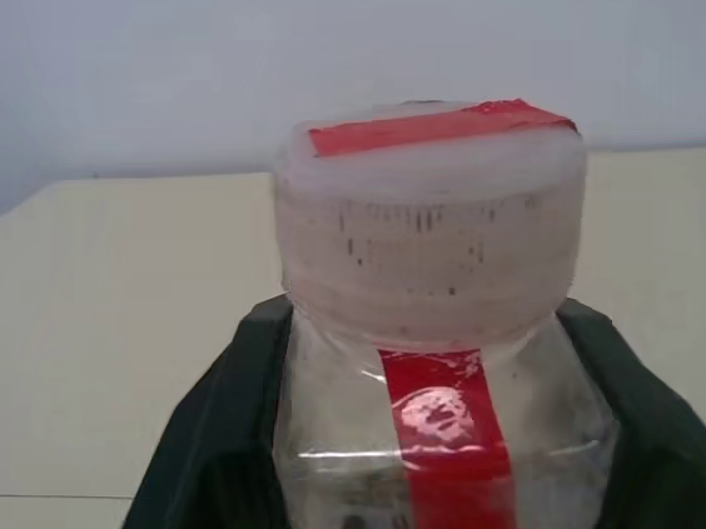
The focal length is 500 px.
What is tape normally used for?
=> sticking or sealing things
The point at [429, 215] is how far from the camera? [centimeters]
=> 5.6
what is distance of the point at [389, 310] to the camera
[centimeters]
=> 6.2
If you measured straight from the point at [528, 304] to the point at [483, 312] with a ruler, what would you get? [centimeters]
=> 0.7
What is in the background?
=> There is a plain cream surface in front of a pale bluish-grey wall.
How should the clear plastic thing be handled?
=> gently, without squeezing too hard
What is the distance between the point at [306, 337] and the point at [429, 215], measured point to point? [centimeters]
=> 2.9
